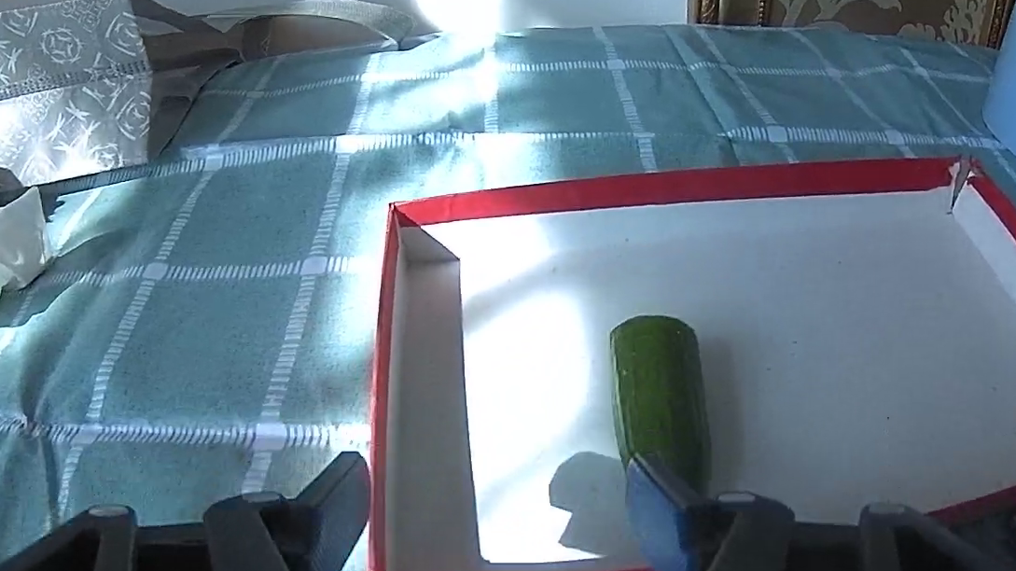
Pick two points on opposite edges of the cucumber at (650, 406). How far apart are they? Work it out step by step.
True size ≈ 3.1 cm
Opposite edges: (614, 411), (704, 400)
Apparent size = √((704 − 614)² + (411 − 400)²) = 91 px
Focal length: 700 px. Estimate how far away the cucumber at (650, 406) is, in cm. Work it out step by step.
Distance = focal length × true size ÷ apparent size = 700 × 3.1 ÷ 91 = 23.8 cm
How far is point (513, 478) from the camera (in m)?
0.241
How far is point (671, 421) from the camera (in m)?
0.220
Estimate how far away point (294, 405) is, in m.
0.270
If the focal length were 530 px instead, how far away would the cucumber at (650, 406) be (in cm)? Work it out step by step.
Distance = focal length × true size ÷ apparent size = 530 × 3.1 ÷ 91 = 18.1 cm
